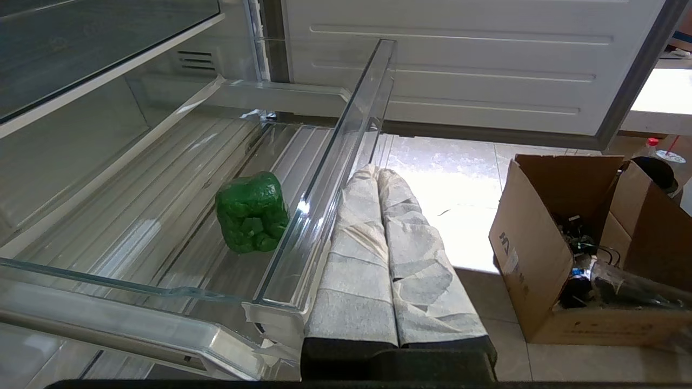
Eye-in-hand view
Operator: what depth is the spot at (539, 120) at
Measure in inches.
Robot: 21.0 inches.
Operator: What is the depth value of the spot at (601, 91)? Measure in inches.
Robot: 19.4 inches.
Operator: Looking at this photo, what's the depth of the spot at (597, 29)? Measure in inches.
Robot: 17.6 inches.
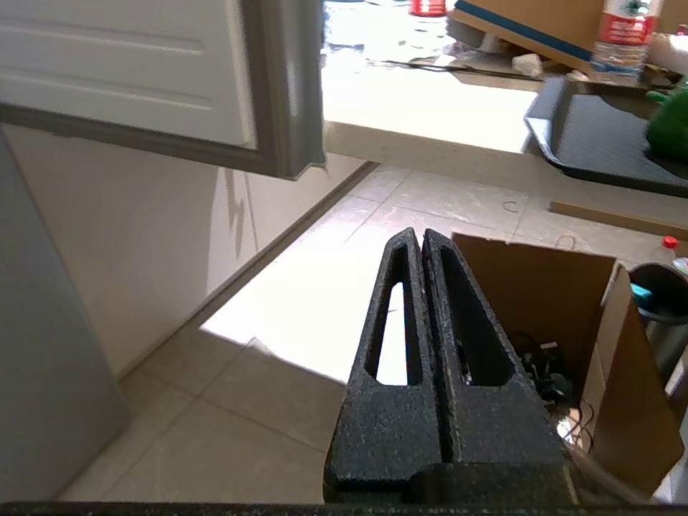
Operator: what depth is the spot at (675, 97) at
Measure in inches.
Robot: 15.6 inches.
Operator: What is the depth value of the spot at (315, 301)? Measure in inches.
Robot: 53.9 inches.
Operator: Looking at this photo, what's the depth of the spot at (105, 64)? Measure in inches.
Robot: 18.2 inches.
